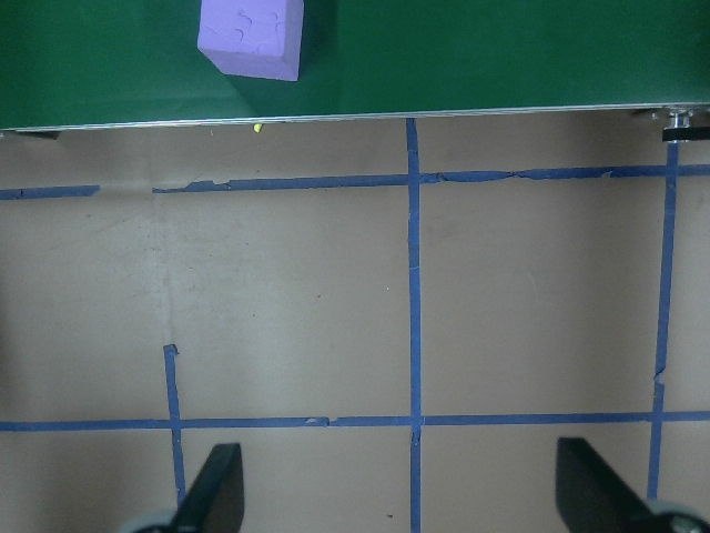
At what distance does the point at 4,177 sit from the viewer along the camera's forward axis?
497 millimetres

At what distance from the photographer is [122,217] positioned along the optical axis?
0.499 m

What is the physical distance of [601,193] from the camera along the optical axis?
1.577ft

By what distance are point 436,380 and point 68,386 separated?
377 mm

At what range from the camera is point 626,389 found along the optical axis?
50.6 cm

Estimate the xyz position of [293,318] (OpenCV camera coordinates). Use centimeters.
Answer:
(-6.5, 5.2, 50.8)

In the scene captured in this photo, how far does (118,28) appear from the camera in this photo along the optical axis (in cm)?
40.3

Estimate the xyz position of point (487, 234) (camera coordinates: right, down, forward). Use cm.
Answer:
(12.2, -2.9, 49.0)

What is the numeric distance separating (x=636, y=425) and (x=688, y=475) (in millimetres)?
78

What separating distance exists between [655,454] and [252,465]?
16.13 inches

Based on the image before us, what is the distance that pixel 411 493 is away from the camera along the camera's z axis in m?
0.530

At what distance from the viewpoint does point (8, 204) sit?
50.1 centimetres

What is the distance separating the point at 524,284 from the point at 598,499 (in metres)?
0.392

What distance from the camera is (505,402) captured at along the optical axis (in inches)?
20.19

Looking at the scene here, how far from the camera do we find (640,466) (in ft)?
1.697

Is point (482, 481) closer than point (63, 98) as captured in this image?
No

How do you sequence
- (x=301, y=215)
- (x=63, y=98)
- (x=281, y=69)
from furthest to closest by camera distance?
1. (x=301, y=215)
2. (x=63, y=98)
3. (x=281, y=69)

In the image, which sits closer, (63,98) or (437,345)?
(63,98)

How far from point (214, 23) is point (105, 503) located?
492 mm

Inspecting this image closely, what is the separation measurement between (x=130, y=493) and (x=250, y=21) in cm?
48.1

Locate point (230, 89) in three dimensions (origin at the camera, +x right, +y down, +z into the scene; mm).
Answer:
(-102, -139, 405)

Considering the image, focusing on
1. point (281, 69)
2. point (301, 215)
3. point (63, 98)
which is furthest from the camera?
point (301, 215)
